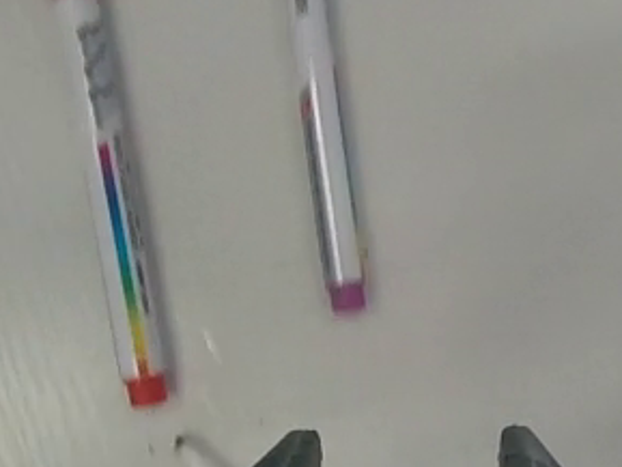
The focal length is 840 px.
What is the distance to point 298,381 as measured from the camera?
21.8cm

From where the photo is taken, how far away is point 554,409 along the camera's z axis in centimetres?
21.9

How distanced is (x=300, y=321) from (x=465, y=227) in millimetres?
50

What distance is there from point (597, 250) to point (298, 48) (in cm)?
9.5

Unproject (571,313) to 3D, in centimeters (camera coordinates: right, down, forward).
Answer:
(7.1, 2.2, 22.0)

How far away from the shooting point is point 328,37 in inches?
8.60

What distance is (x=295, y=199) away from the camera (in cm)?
22.0

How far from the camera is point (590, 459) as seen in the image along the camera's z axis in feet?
0.716

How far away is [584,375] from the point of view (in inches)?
8.64

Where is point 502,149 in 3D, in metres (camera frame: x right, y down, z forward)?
(0.051, -0.023, 0.222)

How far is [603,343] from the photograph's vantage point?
0.722 ft

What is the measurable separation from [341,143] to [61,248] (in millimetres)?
73

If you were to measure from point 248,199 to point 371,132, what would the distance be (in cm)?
3.6

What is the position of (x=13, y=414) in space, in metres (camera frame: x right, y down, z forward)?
(-0.072, 0.045, 0.216)

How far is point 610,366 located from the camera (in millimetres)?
220

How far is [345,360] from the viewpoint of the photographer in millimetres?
218

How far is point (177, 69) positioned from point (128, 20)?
17 millimetres
